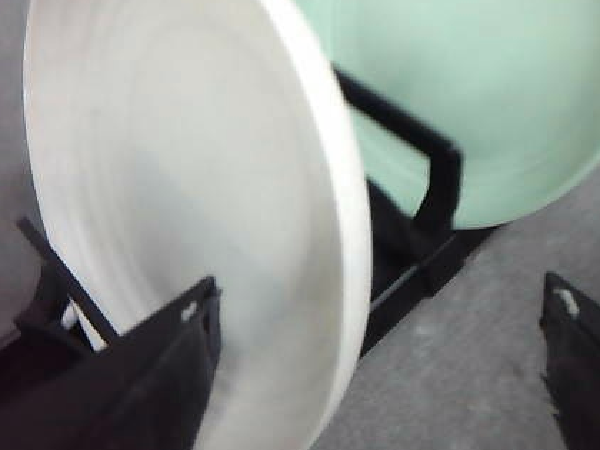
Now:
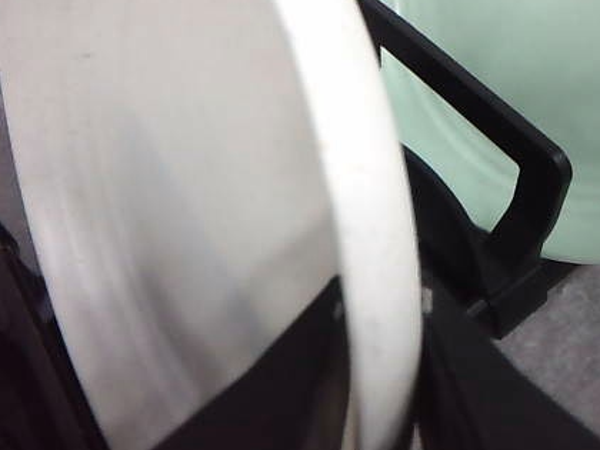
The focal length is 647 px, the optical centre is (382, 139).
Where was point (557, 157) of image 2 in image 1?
[455, 146]
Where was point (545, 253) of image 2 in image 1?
[456, 225]
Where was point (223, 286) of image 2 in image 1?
[226, 252]
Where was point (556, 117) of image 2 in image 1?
[456, 128]
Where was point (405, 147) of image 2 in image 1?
hidden
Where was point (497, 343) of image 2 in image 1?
[431, 300]
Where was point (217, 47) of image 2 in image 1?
[215, 81]
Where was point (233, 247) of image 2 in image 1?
[233, 221]
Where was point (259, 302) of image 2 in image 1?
[255, 253]
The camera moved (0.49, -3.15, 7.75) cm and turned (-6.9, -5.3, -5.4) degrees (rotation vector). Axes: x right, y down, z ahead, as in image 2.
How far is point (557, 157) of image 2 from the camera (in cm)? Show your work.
In image 1: (455, 146)
Lens distortion: small
Without the rotation = (455, 146) rotated by (6.9, 5.3, 5.4) degrees = (520, 77)
Disparity in y = 77 - 157 = -80 px
Pixels from centre = 77 - 139 = -62 px
Depth = (focal length * move down - pixels from centre * move ahead) / disparity = (647 * (-3.15) - (-62) * 7.75) / (-80) = (-2038.05 - (-480.5)) / (-80) = -1557.55 / (-80) = 19.5 cm
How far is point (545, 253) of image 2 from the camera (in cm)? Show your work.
In image 1: (456, 225)
Lens distortion: small
Without the rotation = (456, 225) rotated by (6.9, 5.3, 5.4) degrees = (512, 157)
Disparity in y = 157 - 253 = -96 px
Pixels from centre = 157 - 139 = 18 px
Depth = (focal length * move down - pixels from centre * move ahead) / disparity = (647 * (-3.15) - 18 * 7.75) / (-96) = (-2038.05 - 139.5) / (-96) = -2177.55 / (-96) = 22.7 cm
